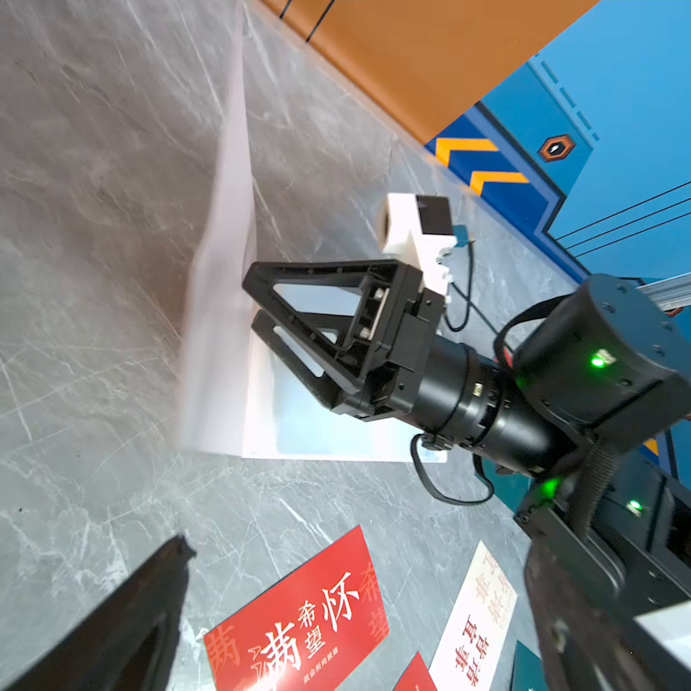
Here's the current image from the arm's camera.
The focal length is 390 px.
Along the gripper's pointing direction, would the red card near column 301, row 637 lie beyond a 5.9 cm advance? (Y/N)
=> Y
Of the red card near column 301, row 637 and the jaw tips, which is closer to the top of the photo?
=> The jaw tips are closer to the top edge than the red card near column 301, row 637.
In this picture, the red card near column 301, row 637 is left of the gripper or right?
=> Left, judging by the image.
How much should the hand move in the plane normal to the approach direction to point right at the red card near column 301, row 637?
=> Move the gripper 4.5 cm to the left and 23.1 cm down.
